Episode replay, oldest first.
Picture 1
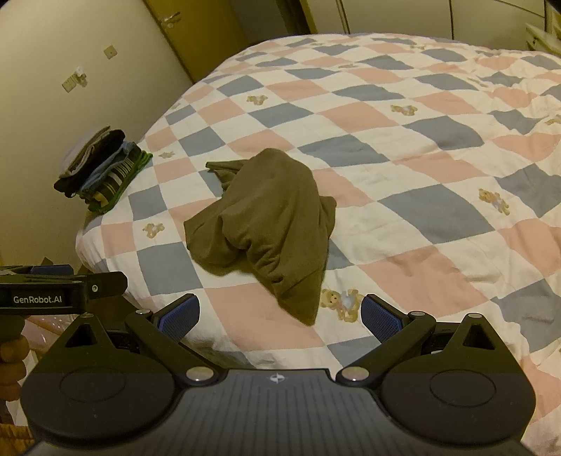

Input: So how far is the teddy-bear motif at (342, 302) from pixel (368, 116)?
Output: approx. 37.0 cm
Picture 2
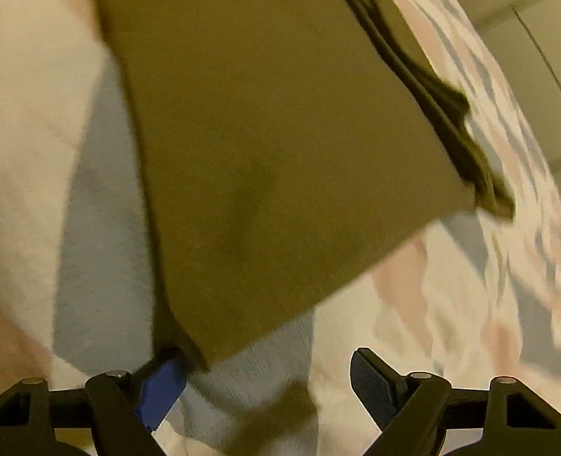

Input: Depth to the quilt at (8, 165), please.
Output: approx. 11.1 cm
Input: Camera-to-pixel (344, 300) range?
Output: approx. 19.8 cm
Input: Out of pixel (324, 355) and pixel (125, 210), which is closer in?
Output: pixel (125, 210)
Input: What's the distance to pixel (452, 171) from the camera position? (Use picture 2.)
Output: approx. 35.0 cm
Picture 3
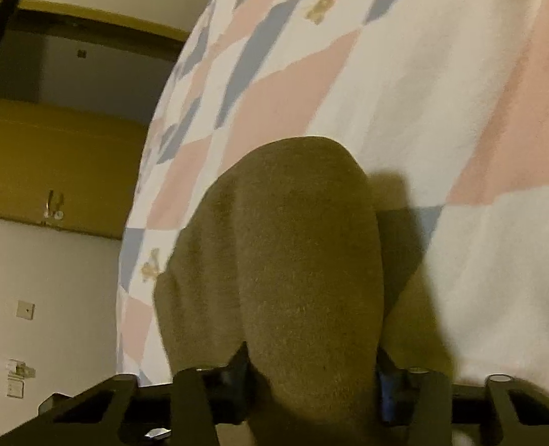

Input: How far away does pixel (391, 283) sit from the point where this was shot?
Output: approx. 14.3 cm
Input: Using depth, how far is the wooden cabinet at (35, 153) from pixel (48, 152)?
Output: approx. 7.5 cm
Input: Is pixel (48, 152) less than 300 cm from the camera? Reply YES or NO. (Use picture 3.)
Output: YES
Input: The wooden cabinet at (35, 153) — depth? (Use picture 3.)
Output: approx. 173.1 cm
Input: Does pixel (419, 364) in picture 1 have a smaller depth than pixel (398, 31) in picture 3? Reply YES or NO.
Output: YES
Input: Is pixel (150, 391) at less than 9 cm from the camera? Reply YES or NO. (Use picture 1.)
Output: YES
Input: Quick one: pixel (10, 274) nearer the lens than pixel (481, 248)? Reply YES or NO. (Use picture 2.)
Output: YES
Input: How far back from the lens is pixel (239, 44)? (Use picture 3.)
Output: approx. 40.9 cm
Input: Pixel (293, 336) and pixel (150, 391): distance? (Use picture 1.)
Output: approx. 24.4 cm
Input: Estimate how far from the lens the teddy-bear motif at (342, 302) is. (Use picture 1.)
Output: approx. 27.6 cm
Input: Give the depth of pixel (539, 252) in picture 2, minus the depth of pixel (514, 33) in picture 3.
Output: 49.4 cm
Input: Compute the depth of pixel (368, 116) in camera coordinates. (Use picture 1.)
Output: approx. 45.3 cm
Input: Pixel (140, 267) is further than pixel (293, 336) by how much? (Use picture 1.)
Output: approx. 12.2 cm
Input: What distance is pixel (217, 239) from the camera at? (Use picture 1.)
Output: approx. 32.4 cm
